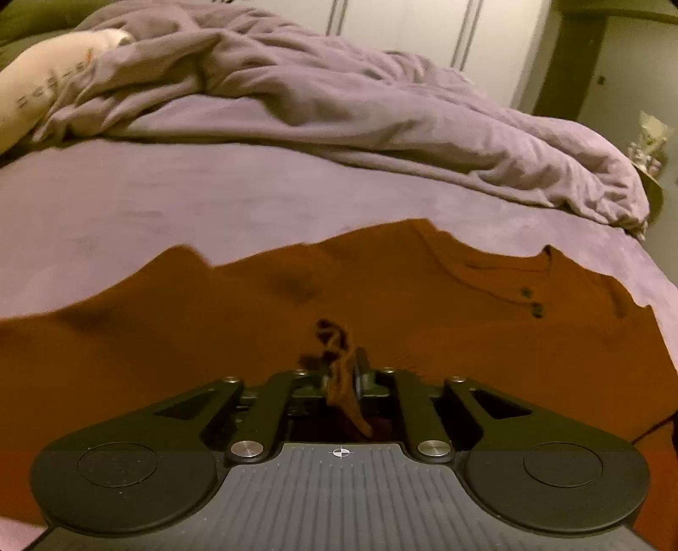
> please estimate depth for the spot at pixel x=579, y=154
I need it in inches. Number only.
21.3
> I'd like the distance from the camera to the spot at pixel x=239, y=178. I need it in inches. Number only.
13.2
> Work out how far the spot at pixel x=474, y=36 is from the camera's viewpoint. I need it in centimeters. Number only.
146.8
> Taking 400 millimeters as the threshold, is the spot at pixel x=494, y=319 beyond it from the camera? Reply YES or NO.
NO
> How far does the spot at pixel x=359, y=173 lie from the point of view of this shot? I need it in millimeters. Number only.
405
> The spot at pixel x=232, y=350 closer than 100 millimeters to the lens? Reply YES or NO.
NO
